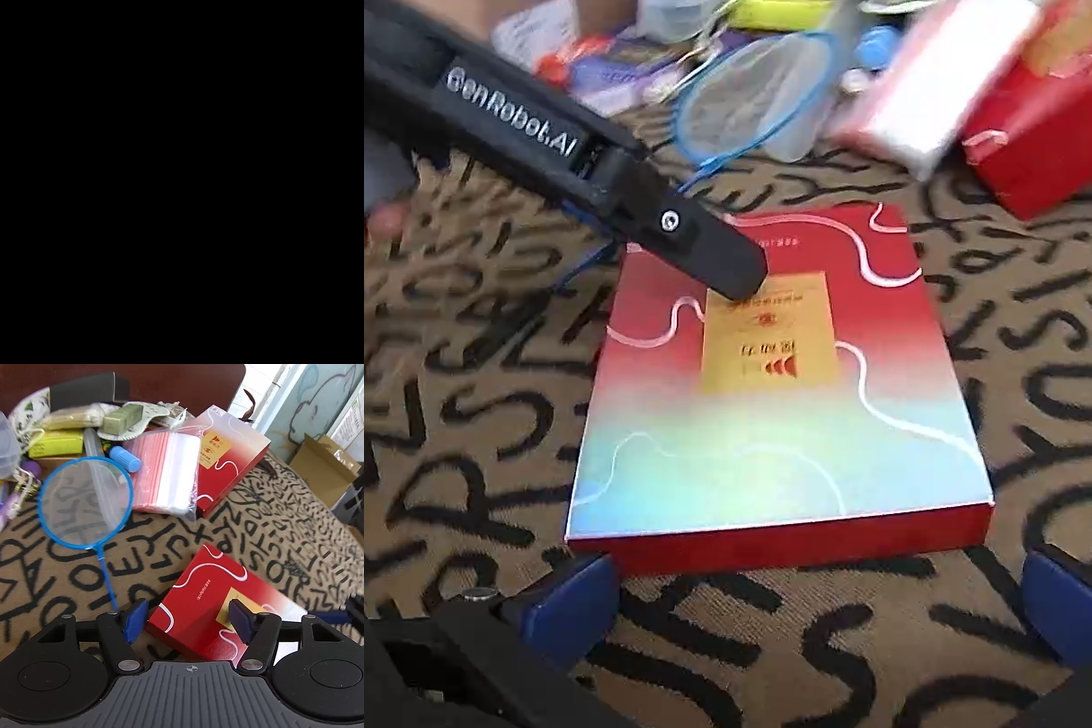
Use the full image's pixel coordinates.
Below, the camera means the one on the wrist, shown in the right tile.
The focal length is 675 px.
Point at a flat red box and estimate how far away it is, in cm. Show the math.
Pixel: (778, 385)
Edges: (588, 412), (954, 370)
Size in pixels = sqrt((954 - 588)^2 + (412 - 370)^2) = 368 px
True size: about 9.1 cm
Depth = focal length * true size / size in pixels = 675 * 9.1 / 368 = 16.7 cm
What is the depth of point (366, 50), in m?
0.110
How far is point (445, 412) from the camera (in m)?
0.197
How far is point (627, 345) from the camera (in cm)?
18.4
